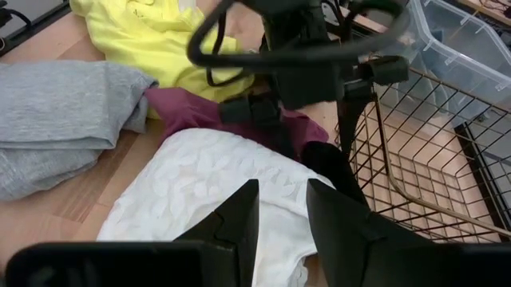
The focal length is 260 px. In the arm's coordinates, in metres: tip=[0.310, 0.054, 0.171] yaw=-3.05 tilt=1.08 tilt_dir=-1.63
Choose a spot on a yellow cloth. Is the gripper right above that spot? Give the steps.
Yellow cloth: at (140, 29)
Spot straight below the gripper: (217, 280)
Error right in the image ≈ -0.138 m
Error up in the image ≈ 0.267 m
Image right, in the arm's axes = (cos(yaw), sin(yaw)) = (cos(-3.05), sin(-3.05)) = (-0.996, -0.091)
Image up, in the arm's axes = (-sin(yaw), cos(yaw)) = (0.091, -0.996)
Move = error right * image right + error up * image up = -0.138 * (-0.996, -0.091) + 0.267 * (0.091, -0.996) = (0.162, -0.253) m
New position = tip + move = (0.310, 0.054) + (0.162, -0.253) = (0.472, -0.199) m
Length of the move = sqrt(0.162^2 + (-0.253)^2) = 0.300 m
Lined up (within 0.02 m)? 0.300 >= 0.02, so no
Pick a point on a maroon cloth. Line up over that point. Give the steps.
Maroon cloth: at (187, 112)
Spot straight below the gripper: (217, 280)
Error right in the image ≈ -0.055 m
Error up in the image ≈ 0.132 m
Image right, in the arm's axes = (cos(yaw), sin(yaw)) = (cos(-3.05), sin(-3.05)) = (-0.996, -0.091)
Image up, in the arm's axes = (-sin(yaw), cos(yaw)) = (0.091, -0.996)
Move = error right * image right + error up * image up = -0.055 * (-0.996, -0.091) + 0.132 * (0.091, -0.996) = (0.067, -0.126) m
New position = tip + move = (0.310, 0.054) + (0.067, -0.126) = (0.377, -0.072) m
Length of the move = sqrt(0.067^2 + (-0.126)^2) = 0.143 m
Lined up before the move (within 0.02 m)? 0.143 >= 0.02, so no
